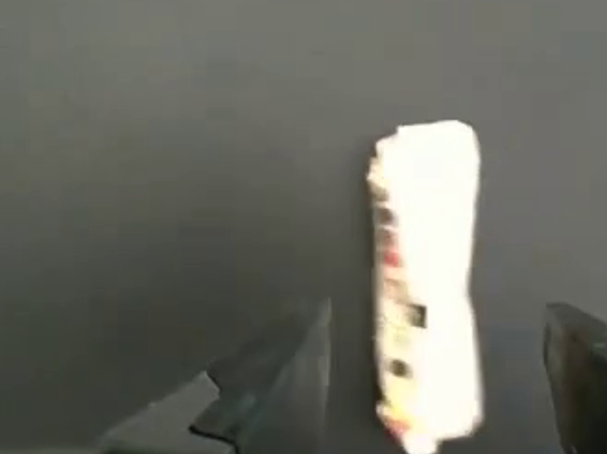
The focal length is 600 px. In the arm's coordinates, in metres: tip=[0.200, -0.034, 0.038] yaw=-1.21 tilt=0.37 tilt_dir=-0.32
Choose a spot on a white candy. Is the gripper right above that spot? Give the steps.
White candy: pixel (427, 290)
Where the gripper would land: (392, 282)
Offset right in the image ≈ 0.008 m
Offset up in the image ≈ -0.002 m
Image right, in the arm's axes = (cos(yaw), sin(yaw)) = (cos(-1.21), sin(-1.21)) = (0.353, -0.936)
Image up, in the arm's axes = (-sin(yaw), cos(yaw)) = (0.936, 0.353)
Move = offset right × image right + offset up × image up = 0.008 × (0.353, -0.936) + (-0.002) × (0.936, 0.353) = (0.001, -0.008) m
Target = tip + move = (0.200, -0.034) + (0.001, -0.008) = (0.201, -0.042) m
Length of the move = √(0.001² + (-0.008)²) = 0.008 m
Lined up (within 0.02 m)? 0.008 < 0.02, so yes
